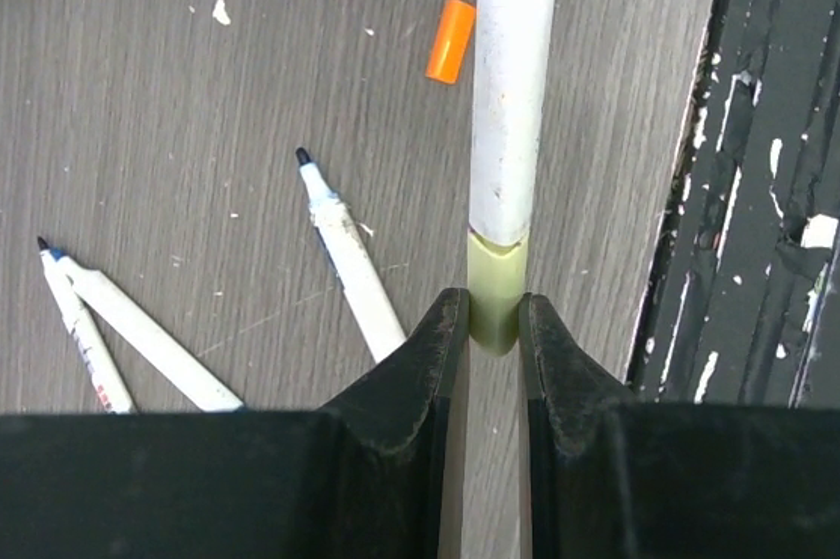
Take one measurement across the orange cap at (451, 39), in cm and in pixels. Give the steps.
Actual span: about 3.0 cm
Opposite edges: (440, 80), (462, 2)
Apparent span = sqrt((462 - 440)^2 + (80 - 2)^2) = 81 px
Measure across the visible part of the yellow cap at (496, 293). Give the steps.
Actual span: about 1.2 cm
Opposite edges: (469, 293), (524, 293)
Apparent span = 524 - 469 = 55 px
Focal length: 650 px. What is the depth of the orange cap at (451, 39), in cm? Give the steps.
Depth = focal length * actual span / apparent span = 650 * 3.0 / 81 = 24.1 cm
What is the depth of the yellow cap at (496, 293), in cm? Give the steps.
Depth = focal length * actual span / apparent span = 650 * 1.2 / 55 = 14.2 cm
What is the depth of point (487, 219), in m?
0.128
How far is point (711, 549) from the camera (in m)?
0.030
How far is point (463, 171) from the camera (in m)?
0.259
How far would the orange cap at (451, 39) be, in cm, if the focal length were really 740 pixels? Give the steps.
Depth = focal length * actual span / apparent span = 740 * 3.0 / 81 = 27.4 cm
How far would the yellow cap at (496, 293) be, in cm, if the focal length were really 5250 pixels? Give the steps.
Depth = focal length * actual span / apparent span = 5250 * 1.2 / 55 = 114.5 cm
